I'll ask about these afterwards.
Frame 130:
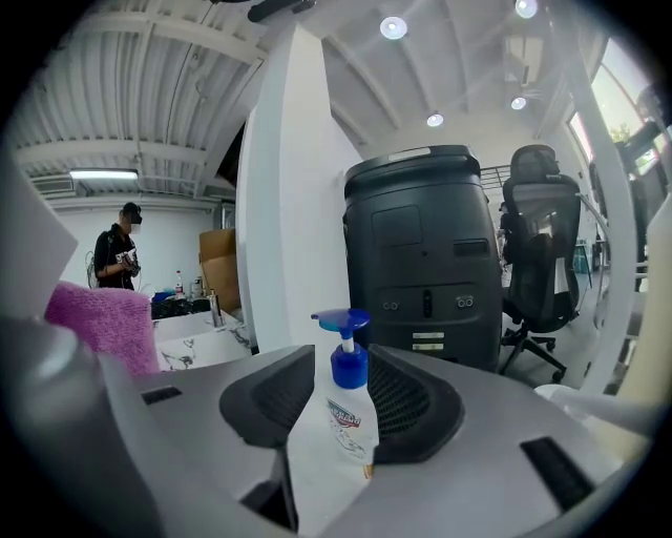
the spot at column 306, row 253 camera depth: 0.382 metres
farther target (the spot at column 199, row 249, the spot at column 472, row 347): The spot at column 199, row 249
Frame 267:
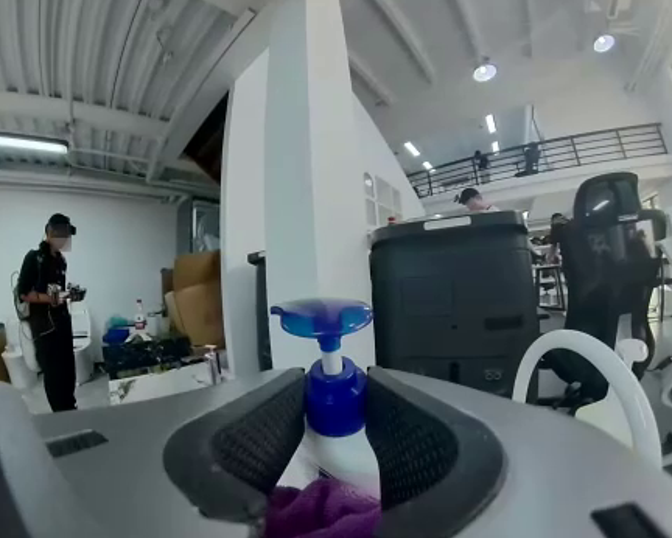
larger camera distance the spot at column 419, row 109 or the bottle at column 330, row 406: The spot at column 419, row 109
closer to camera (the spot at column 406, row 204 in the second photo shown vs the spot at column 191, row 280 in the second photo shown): The spot at column 191, row 280 in the second photo shown
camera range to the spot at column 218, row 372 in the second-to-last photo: 0.051 metres
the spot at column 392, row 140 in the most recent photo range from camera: 5.472 metres
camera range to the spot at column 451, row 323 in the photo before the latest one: 0.408 metres
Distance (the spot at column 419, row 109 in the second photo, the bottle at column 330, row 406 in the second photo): 6.451 metres
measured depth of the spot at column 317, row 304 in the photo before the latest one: 0.398 metres
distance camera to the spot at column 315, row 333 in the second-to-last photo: 0.383 metres
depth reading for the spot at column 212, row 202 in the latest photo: 2.084 metres
